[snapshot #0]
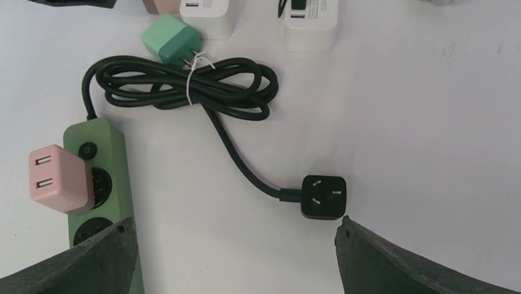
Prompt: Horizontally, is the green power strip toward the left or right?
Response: left

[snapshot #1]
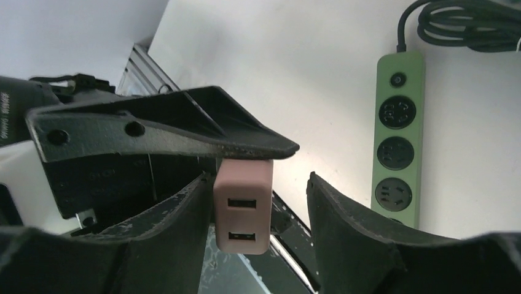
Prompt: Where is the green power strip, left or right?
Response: right

